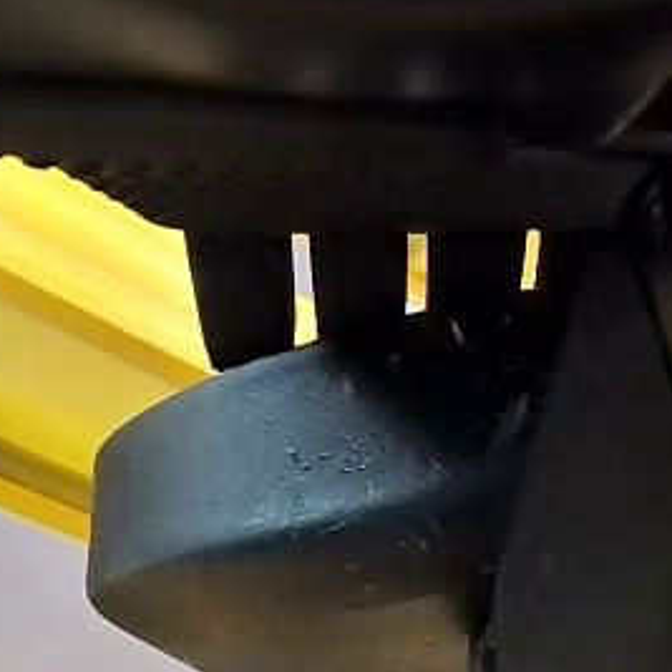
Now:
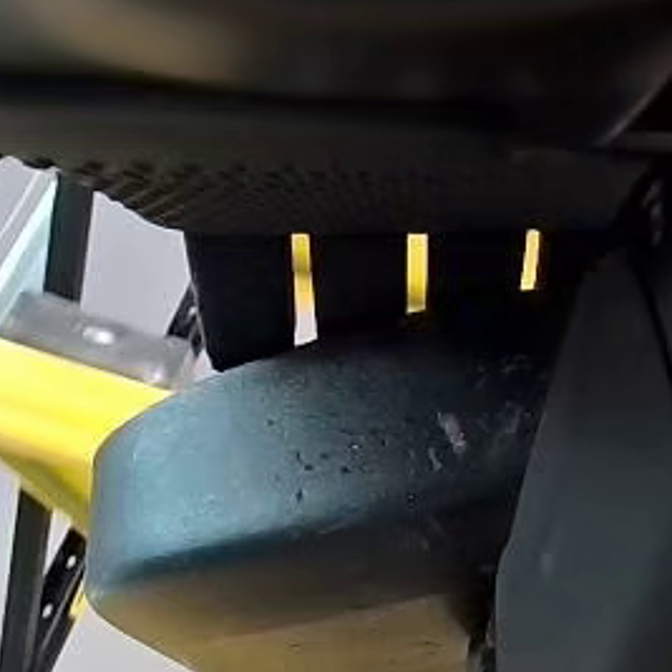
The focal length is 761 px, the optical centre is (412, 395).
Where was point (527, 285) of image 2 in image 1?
moved
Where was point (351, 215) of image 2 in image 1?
on the gripper
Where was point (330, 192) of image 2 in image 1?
on the gripper
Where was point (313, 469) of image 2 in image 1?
moved
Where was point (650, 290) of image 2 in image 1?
on the gripper
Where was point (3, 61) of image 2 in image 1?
on the gripper
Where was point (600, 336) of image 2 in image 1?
on the gripper
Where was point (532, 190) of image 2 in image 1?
on the gripper
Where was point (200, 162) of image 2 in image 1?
on the gripper
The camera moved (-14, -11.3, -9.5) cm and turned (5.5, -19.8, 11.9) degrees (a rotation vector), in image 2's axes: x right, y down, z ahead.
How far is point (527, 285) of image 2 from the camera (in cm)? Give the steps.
Same point in image 1: it moved, so can't triangulate
Estimated depth ≈ 10.5 cm
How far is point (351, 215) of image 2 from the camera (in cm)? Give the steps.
Same point in image 1: it moves with the camera, so can't triangulate
Estimated depth ≈ 8.1 cm
